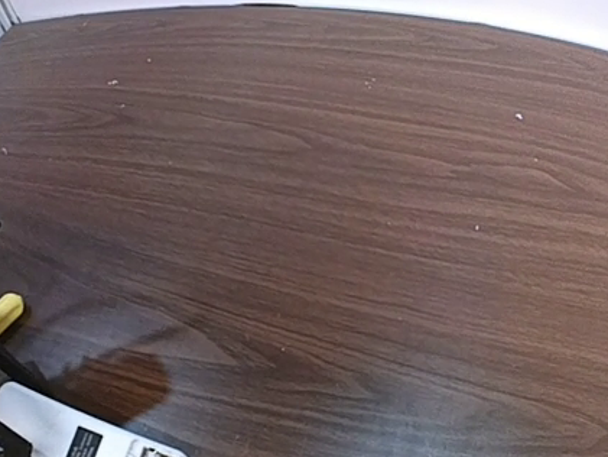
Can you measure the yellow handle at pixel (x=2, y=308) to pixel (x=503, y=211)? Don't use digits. Three hundred sixty-nine millimetres
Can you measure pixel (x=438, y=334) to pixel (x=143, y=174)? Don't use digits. Two hundred sixty-seven millimetres
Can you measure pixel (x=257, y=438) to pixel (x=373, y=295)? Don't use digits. One hundred twelve millimetres
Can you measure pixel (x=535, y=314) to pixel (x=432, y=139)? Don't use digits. One hundred sixty-seven millimetres
